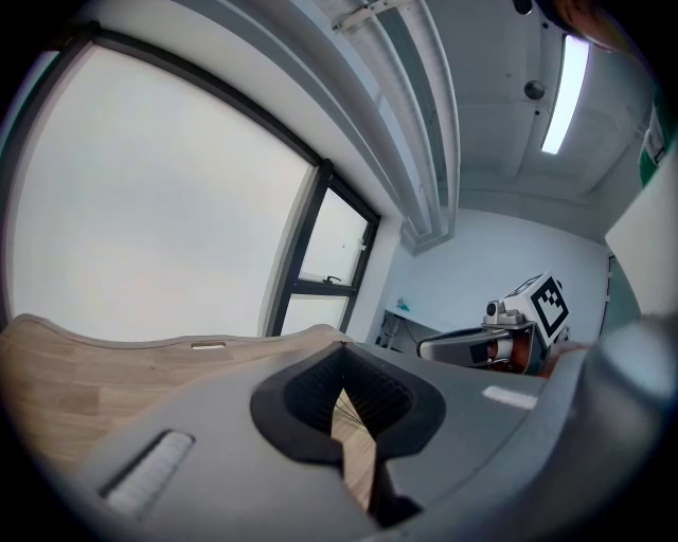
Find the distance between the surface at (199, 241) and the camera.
approximately 0.612 metres
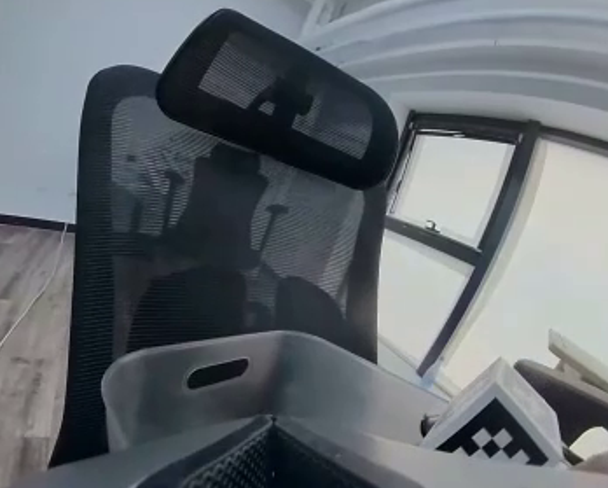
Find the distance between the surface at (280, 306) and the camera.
approximately 0.345 metres
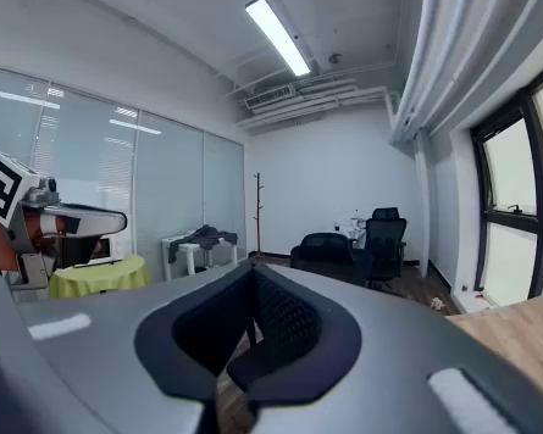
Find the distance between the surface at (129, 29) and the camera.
approximately 1.120 metres
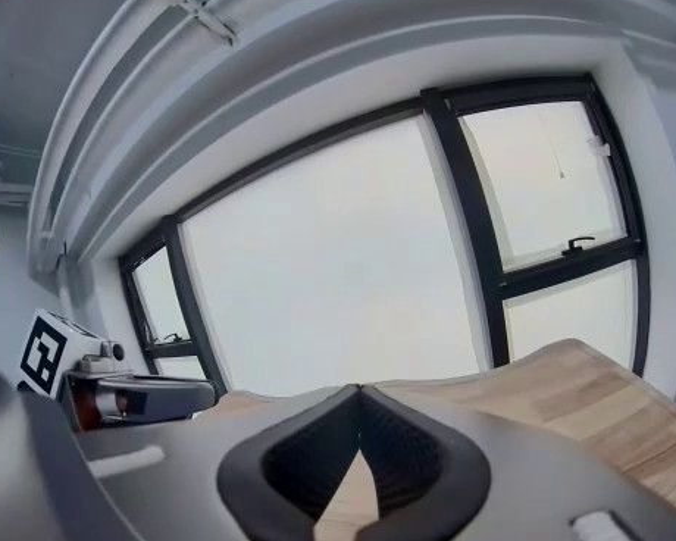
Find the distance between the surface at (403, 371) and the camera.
approximately 0.996 metres
